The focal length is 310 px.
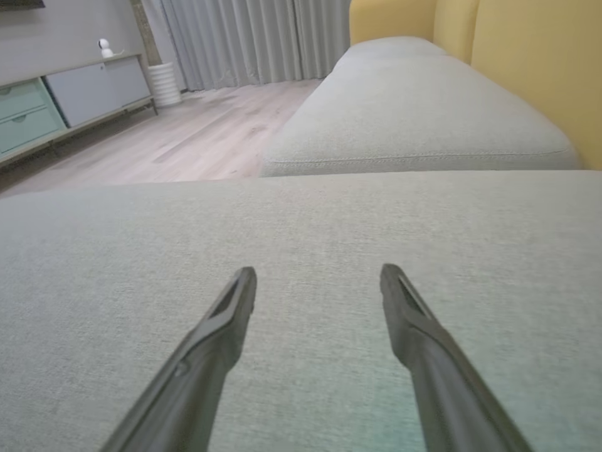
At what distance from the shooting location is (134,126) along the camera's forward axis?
258.8cm

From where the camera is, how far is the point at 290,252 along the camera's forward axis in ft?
0.78

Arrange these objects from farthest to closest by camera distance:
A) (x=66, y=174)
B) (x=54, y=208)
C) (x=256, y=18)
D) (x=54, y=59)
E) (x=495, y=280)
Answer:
(x=256, y=18) → (x=54, y=59) → (x=66, y=174) → (x=54, y=208) → (x=495, y=280)

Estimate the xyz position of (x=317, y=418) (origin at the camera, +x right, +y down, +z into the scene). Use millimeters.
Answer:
(8, 89, 135)

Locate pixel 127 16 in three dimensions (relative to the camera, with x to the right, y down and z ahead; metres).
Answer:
(-1.557, -1.880, 2.921)

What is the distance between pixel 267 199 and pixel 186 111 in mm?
2835

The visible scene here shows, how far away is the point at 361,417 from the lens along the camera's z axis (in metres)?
0.13

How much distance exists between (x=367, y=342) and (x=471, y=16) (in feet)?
5.19

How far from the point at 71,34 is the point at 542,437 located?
331.5cm

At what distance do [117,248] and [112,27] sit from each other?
3341 mm

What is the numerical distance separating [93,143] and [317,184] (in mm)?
2545

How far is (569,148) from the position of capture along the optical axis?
1.539ft

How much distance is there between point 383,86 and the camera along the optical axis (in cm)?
79.9

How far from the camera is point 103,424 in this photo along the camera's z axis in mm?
149

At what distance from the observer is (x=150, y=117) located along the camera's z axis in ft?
9.38

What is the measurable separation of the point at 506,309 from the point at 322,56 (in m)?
3.66

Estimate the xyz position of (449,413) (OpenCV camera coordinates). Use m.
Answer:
(0.029, 0.037, 0.056)

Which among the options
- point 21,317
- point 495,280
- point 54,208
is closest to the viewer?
point 495,280

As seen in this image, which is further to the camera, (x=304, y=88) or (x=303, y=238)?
(x=304, y=88)

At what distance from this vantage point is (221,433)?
135 mm

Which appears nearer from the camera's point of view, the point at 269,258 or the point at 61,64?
the point at 269,258

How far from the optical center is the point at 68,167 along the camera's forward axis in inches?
74.73

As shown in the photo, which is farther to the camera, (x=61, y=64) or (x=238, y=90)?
(x=238, y=90)
